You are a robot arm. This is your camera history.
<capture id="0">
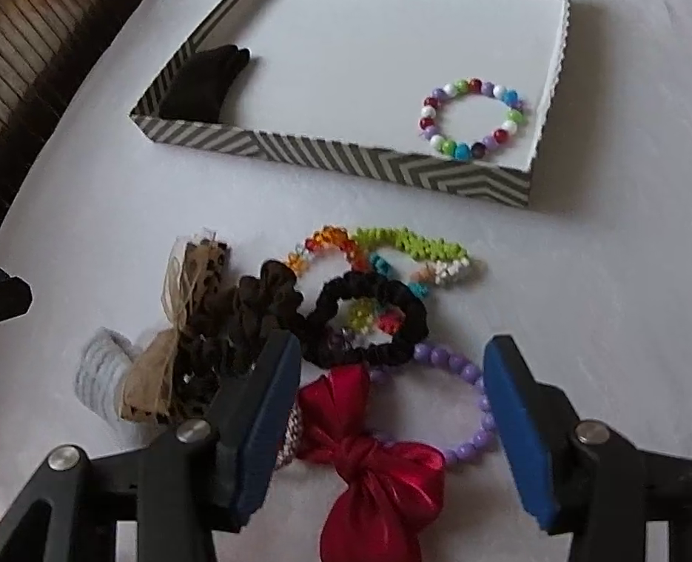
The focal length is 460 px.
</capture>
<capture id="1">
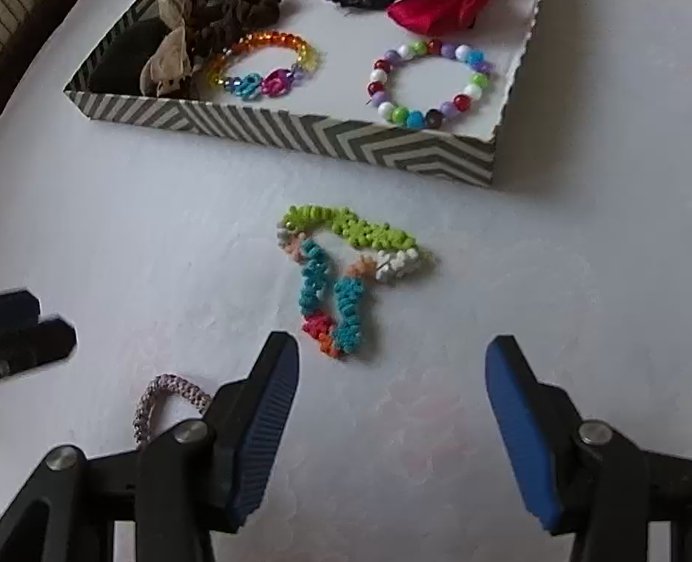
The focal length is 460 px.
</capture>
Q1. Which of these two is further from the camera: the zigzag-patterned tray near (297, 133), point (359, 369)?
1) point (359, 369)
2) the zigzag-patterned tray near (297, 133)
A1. 2)

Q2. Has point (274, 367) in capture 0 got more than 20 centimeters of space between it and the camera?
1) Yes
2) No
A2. 2)

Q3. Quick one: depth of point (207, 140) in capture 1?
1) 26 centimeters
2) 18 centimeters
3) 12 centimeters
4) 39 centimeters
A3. 1)

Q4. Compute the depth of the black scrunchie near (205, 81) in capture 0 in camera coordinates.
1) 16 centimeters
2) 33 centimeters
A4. 2)

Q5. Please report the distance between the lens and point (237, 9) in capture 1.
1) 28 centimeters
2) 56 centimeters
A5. 1)

